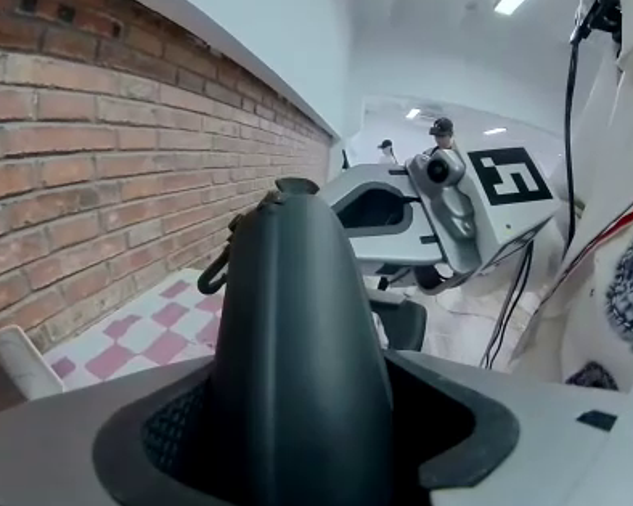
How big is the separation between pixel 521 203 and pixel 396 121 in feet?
13.31

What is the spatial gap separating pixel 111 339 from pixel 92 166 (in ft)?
1.16

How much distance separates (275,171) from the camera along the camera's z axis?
1.33 m

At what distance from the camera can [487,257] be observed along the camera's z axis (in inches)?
5.73

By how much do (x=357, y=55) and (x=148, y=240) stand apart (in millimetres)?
3248

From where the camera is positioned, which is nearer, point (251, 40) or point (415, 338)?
point (251, 40)

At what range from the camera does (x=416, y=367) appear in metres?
0.09

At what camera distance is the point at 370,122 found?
3.52m

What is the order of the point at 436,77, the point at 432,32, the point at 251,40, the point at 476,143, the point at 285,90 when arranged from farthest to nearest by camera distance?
the point at 436,77, the point at 432,32, the point at 285,90, the point at 251,40, the point at 476,143

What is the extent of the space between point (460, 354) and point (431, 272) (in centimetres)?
179.8

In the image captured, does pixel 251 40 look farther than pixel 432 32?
No

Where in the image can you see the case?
[293, 381]

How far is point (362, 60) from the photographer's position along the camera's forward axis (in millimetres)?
2513

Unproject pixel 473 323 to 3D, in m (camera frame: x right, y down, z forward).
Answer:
(1.368, 0.631, 1.910)

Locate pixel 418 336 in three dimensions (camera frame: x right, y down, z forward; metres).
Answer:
(0.399, 0.330, 0.900)

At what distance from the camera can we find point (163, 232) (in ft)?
1.96

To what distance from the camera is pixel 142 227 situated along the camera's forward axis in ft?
1.71

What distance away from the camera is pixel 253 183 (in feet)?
3.58
